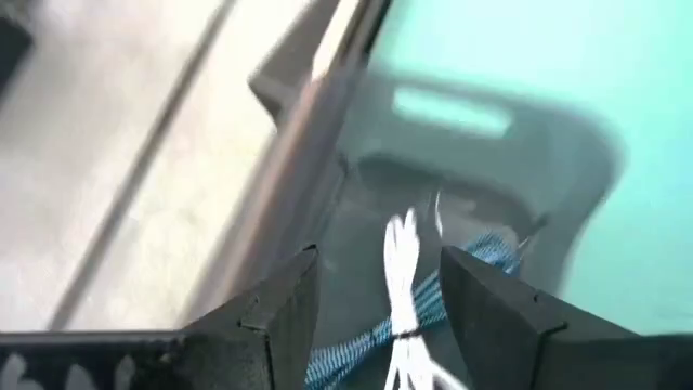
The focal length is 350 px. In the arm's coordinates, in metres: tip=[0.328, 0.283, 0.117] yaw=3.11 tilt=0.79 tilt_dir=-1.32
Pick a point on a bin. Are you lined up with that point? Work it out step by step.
Bin: pixel (563, 141)
Going straight down, the gripper lands at: (415, 297)
Offset right in the image: about 0.095 m
Offset up in the image: about 0.088 m
Image right, in the arm's axes = (cos(yaw), sin(yaw)) = (cos(3.11), sin(3.11)) = (-1.000, 0.032)
Image up, in the arm's axes = (-sin(yaw), cos(yaw)) = (-0.032, -1.000)
Move = offset right * image right + offset up * image up = 0.095 * (-1.000, 0.032) + 0.088 * (-0.032, -1.000) = (-0.098, -0.085) m
New position = tip + move = (0.328, 0.283) + (-0.098, -0.085) = (0.230, 0.198) m
Length of the move = sqrt((-0.098)^2 + (-0.085)^2) = 0.130 m
Lined up (within 0.02 m)? 0.130 >= 0.02, so no
